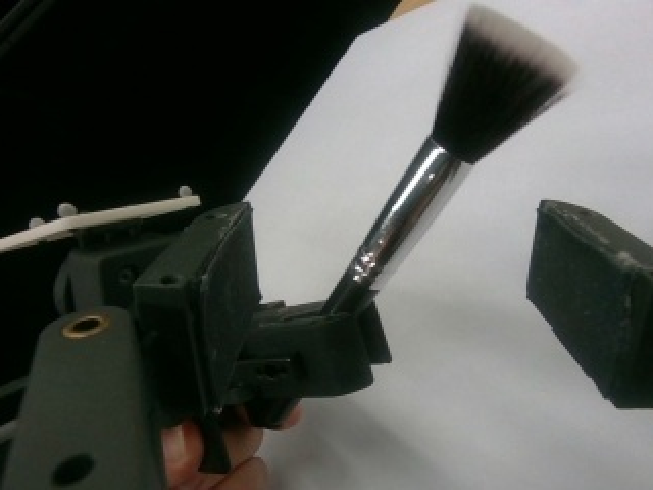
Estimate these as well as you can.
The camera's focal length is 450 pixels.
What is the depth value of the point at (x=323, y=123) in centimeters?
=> 49.1 cm
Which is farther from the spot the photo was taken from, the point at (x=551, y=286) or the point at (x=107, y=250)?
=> the point at (x=107, y=250)
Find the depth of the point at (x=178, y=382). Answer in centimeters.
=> 7.6 cm
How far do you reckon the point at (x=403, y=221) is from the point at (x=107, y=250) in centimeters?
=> 13.6 cm
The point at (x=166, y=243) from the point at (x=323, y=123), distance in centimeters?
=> 31.8 cm
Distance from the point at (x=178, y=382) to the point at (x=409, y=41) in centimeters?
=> 45.8 cm
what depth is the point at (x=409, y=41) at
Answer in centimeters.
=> 45.4 cm
